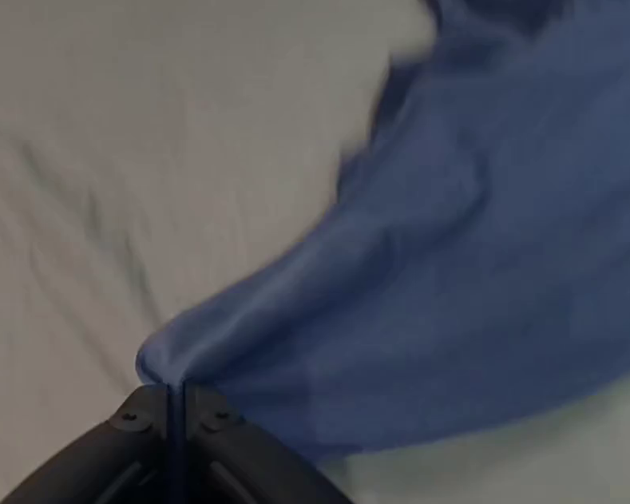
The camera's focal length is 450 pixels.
Which is farther away in this picture, the surface at <394, 428> or the surface at <6, 140>? Reply in plain English.
Answer: The more distant is the surface at <6, 140>.
Tell me: the surface at <217, 49> or the surface at <93, 268>, which is nearer the camera? Reply in plain English.
Answer: The surface at <93, 268> is closer to the camera.
how far away is the surface at <193, 219> from the camera in this shot
Roughly is fine. Reply in plain English.
Answer: 0.24 metres.
Can you tell me which is farther away, the surface at <403, 78> or the surface at <503, 406>? Reply in plain English.
Answer: Looks like the surface at <403, 78>.
how far away is the surface at <403, 78> from the surface at <394, 428>
Roughly is fine. Reply in plain English.
Answer: Approximately 0.20 metres.
